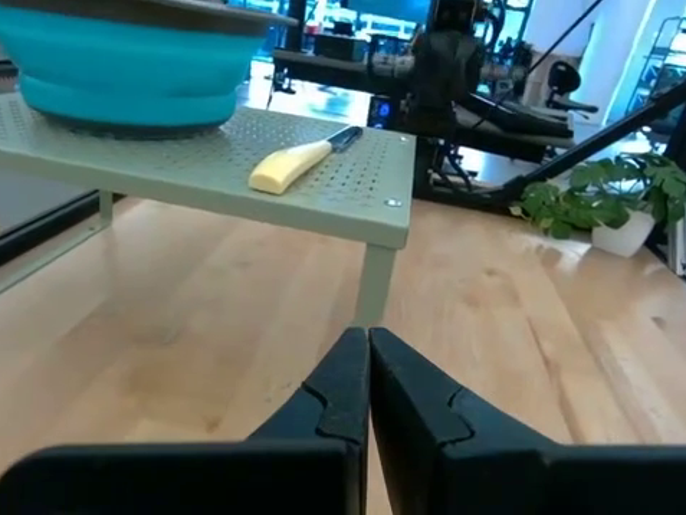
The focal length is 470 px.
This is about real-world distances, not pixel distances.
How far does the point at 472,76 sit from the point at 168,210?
1.289 feet

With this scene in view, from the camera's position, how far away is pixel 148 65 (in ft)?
0.828

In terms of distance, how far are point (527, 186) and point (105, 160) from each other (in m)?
0.629

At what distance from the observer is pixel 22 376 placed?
0.299m

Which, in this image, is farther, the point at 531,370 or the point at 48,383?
the point at 531,370

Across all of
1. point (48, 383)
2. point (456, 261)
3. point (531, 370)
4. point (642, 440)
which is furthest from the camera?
point (456, 261)

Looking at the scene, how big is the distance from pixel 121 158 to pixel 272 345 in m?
0.184

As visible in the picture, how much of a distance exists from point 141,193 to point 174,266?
0.773ft

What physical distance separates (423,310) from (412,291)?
0.111 ft

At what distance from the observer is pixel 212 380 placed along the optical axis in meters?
0.325

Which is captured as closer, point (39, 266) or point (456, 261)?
point (39, 266)

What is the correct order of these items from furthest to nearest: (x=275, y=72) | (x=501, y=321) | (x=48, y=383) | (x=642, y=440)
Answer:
(x=275, y=72) > (x=501, y=321) > (x=642, y=440) > (x=48, y=383)

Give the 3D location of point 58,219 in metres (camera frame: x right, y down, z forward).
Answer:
(-0.302, -0.040, 0.478)

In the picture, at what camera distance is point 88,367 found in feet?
1.034

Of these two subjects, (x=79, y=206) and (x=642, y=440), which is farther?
(x=79, y=206)

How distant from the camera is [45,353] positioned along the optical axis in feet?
1.054

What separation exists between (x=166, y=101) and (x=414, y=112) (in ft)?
1.580

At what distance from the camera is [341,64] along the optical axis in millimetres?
1175

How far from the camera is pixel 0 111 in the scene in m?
0.298

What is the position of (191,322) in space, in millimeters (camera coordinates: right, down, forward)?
(-125, 54, 379)

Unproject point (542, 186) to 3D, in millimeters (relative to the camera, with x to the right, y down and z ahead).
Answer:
(288, -103, 685)

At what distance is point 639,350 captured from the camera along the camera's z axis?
0.445 meters

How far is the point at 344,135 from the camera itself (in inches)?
14.71
